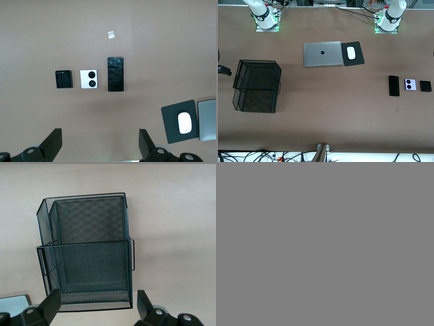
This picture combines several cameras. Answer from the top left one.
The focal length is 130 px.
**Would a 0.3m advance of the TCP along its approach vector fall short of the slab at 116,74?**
yes

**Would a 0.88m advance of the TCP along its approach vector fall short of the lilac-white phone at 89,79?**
no

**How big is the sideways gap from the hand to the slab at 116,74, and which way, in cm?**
right: 4.0cm

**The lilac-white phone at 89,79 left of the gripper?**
yes

